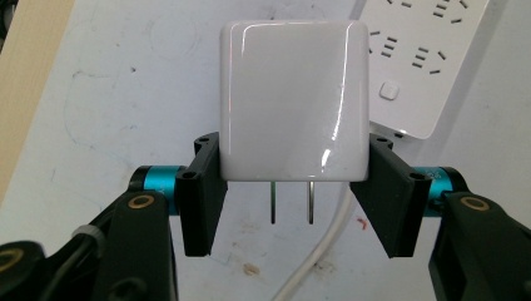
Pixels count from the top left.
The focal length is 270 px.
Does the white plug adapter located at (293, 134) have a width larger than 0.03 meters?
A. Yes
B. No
A.
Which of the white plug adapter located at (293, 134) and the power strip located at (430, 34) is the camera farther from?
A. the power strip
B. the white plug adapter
A.
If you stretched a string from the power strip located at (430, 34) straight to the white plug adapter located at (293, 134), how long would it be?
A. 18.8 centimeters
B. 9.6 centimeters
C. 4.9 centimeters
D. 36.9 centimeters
A.
